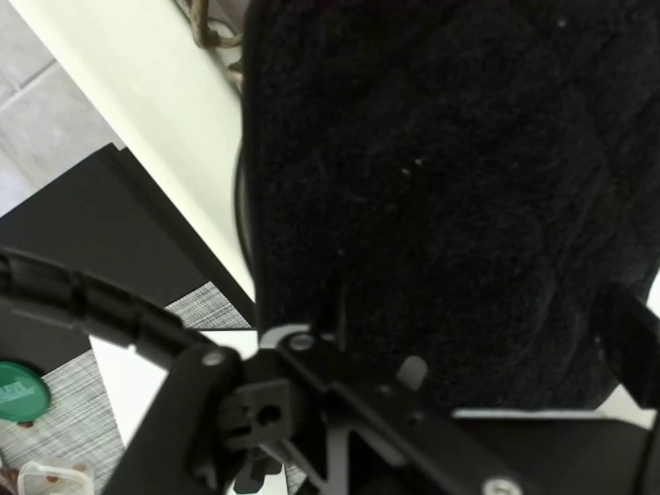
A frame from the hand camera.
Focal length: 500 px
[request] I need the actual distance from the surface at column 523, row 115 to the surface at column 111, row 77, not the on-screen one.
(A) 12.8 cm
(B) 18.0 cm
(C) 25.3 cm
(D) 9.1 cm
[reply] C
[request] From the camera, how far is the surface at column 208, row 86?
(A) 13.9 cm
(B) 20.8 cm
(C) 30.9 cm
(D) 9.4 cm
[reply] C
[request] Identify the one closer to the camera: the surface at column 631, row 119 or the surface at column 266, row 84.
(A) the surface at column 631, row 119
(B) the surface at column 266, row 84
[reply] B
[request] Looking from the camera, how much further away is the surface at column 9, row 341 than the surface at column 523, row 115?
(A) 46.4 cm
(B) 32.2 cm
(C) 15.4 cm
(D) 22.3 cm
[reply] A
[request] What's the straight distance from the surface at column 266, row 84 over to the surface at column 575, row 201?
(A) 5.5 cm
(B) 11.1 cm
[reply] B
